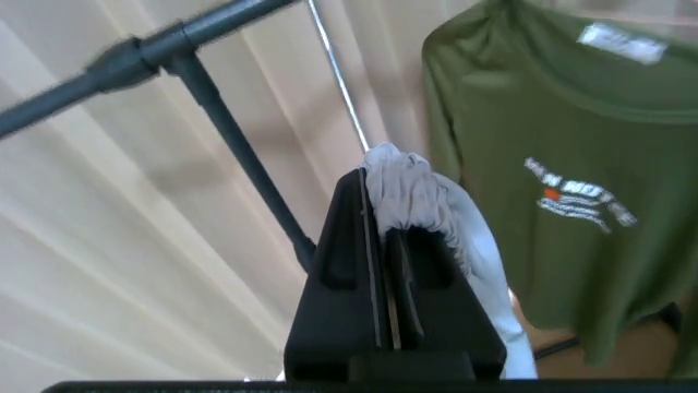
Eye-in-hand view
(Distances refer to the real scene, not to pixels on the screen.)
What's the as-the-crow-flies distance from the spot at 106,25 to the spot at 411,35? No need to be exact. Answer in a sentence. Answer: The spot at 411,35 lies at a distance from the spot at 106,25 of about 394 mm.
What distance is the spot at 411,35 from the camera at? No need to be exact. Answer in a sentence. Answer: The spot at 411,35 has a depth from the camera of 510 mm.
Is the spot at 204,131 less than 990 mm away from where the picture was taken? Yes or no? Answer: Yes
